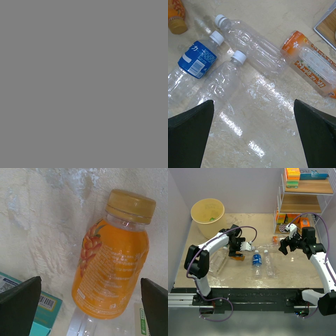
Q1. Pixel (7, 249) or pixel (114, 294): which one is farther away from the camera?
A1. Pixel (7, 249).

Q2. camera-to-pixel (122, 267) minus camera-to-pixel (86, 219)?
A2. -0.046 m.

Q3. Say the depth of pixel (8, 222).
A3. 0.205 m.

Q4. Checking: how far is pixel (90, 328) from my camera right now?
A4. 0.196 m.

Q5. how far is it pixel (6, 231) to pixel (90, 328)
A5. 0.151 m.

